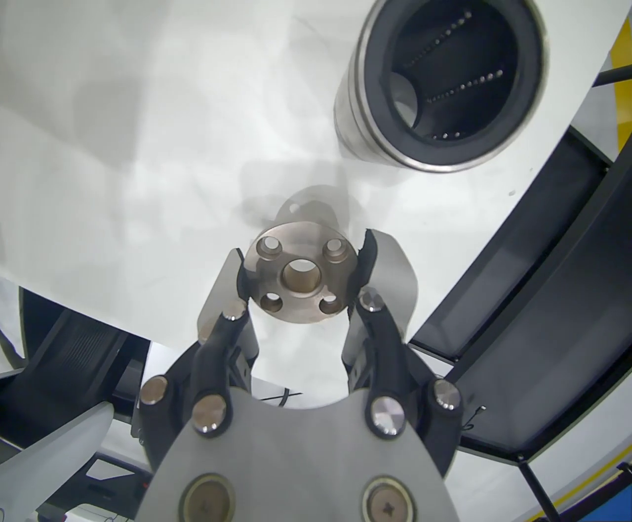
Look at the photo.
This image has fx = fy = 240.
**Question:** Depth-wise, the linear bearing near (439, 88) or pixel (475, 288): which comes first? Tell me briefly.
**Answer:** It's the linear bearing near (439, 88).

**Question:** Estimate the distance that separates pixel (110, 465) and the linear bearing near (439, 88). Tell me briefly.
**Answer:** Around 2069 mm.

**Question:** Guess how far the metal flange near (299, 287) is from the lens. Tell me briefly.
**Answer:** Estimated at 115 mm.

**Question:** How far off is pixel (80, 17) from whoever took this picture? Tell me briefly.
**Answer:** 106 mm.

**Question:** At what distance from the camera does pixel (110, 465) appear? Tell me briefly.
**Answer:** I'd estimate 1209 mm.

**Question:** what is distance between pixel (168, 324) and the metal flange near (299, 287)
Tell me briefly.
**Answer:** That's roughly 133 mm.

